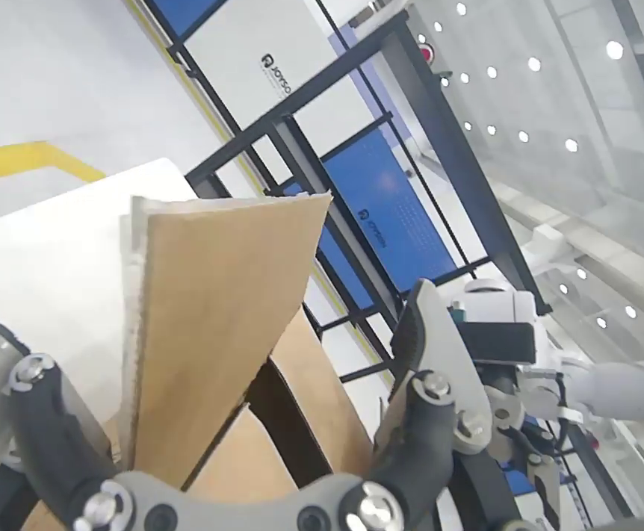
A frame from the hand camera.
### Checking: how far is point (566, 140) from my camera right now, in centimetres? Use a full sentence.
From where the picture was taken, point (566, 140) is about 520.4 centimetres away.

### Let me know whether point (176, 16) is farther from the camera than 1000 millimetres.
yes

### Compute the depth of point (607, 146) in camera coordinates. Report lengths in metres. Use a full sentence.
The camera sees point (607, 146) at a depth of 4.760 metres.

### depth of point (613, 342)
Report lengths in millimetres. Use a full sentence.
The camera sees point (613, 342) at a depth of 5428 millimetres.

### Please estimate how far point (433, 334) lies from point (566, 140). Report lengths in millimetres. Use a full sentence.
The distance from point (433, 334) to point (566, 140) is 6178 millimetres.

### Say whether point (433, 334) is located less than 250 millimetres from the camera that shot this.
yes

